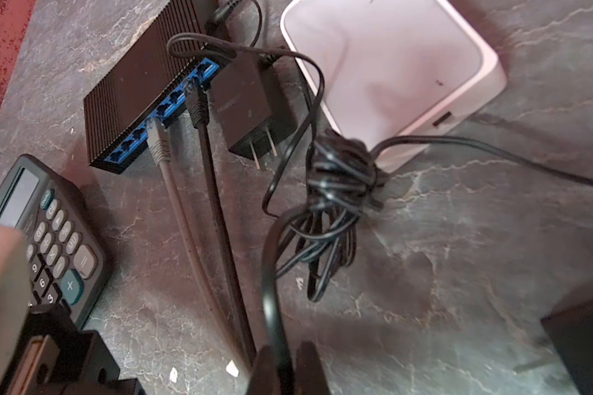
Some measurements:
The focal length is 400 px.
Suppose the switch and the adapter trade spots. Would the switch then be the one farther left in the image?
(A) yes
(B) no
B

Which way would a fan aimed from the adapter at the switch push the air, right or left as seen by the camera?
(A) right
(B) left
B

